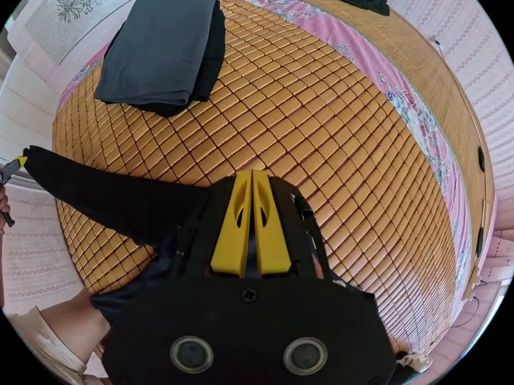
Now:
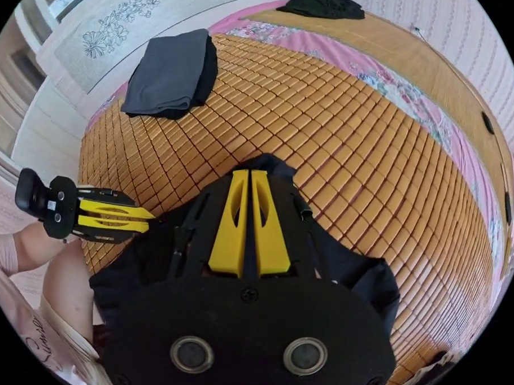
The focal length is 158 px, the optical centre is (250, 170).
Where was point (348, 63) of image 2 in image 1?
[377, 73]
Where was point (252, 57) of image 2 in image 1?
[270, 37]
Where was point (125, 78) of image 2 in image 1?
[103, 44]
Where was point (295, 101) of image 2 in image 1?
[323, 119]
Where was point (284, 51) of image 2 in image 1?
[310, 38]
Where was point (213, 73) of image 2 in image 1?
[219, 53]
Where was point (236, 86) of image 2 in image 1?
[249, 78]
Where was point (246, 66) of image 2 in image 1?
[262, 49]
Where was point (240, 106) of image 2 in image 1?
[256, 113]
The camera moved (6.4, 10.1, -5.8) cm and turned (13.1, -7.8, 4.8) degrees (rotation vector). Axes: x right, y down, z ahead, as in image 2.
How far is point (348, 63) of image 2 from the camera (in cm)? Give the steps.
Match in image 1: (377, 73)
Lens distortion: too large to triangulate
Depth by eye ≈ 35.3 cm
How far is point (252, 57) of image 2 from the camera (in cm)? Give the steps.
Match in image 1: (270, 37)
Lens distortion: too large to triangulate
Depth by eye ≈ 42.6 cm
